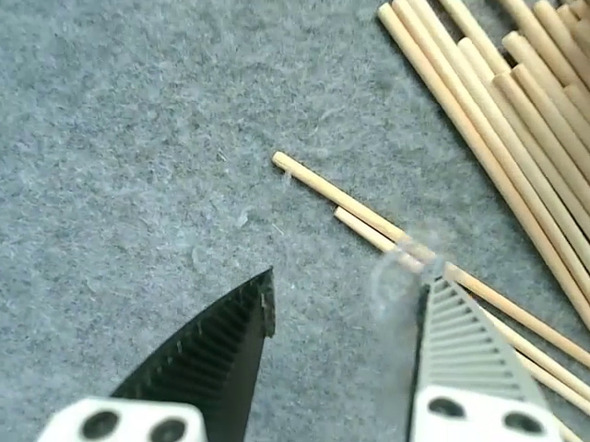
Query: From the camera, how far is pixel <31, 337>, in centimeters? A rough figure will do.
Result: approx. 20 centimeters
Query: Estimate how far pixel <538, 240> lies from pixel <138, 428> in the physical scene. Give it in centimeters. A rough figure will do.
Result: approx. 17 centimeters
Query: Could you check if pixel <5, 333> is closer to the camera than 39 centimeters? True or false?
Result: true
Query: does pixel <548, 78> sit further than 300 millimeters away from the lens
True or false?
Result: false
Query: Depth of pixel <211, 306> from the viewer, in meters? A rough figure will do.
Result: approx. 0.11 meters
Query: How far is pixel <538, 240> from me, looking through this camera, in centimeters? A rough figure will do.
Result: approx. 18 centimeters
